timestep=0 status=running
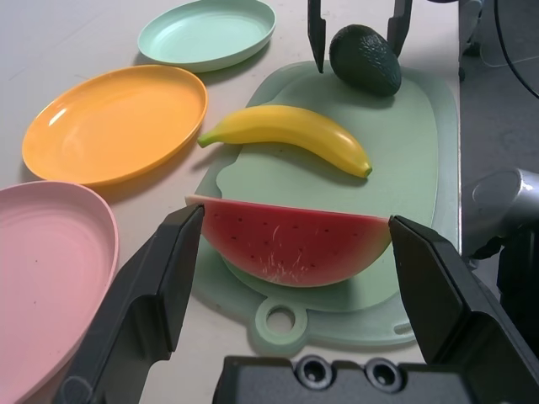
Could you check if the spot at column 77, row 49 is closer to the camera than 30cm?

No

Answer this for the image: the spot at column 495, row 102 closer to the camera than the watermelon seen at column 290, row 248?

No

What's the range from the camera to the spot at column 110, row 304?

Approximately 7.5cm

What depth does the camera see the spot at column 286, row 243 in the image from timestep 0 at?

Approximately 19.9cm

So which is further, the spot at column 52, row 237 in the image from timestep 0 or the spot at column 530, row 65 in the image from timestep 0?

The spot at column 530, row 65 in the image from timestep 0

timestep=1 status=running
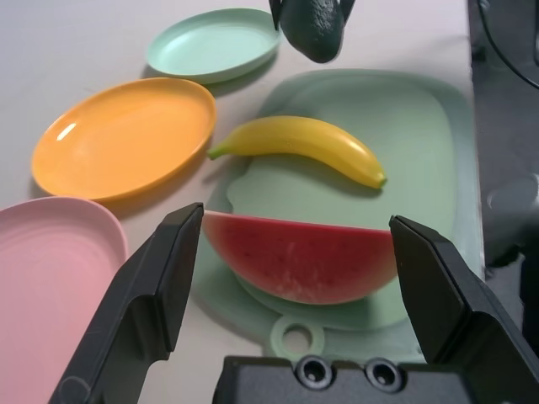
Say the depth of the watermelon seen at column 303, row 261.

Approximately 19.1cm

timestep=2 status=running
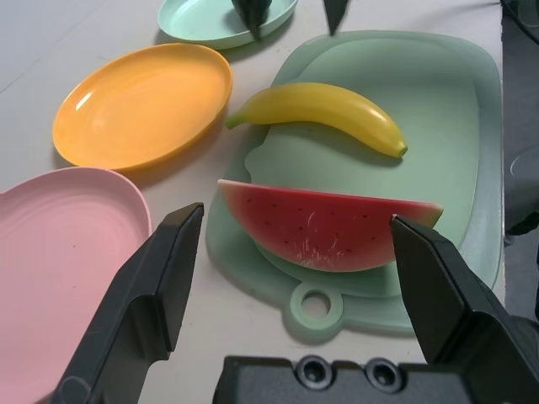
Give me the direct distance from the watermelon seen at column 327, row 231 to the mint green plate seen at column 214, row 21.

Approximately 40.5cm

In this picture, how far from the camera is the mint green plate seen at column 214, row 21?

Approximately 46.9cm

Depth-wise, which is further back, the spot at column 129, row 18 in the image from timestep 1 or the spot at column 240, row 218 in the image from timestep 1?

The spot at column 129, row 18 in the image from timestep 1

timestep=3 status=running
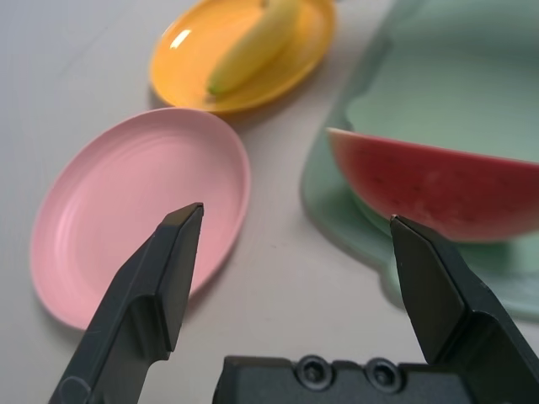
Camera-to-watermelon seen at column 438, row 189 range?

Approximately 17.1cm

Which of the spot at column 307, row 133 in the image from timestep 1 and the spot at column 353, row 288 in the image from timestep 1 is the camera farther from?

The spot at column 307, row 133 in the image from timestep 1

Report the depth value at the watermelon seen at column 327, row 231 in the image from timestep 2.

Approximately 19.4cm

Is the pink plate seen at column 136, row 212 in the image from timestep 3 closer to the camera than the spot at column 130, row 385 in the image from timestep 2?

No

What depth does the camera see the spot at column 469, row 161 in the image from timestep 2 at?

Approximately 26.0cm

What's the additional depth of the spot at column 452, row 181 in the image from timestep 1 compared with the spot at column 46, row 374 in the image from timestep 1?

Approximately 5.1cm

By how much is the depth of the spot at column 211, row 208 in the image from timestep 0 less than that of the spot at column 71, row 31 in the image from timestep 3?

31.7cm

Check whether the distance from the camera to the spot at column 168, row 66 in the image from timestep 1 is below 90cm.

Yes

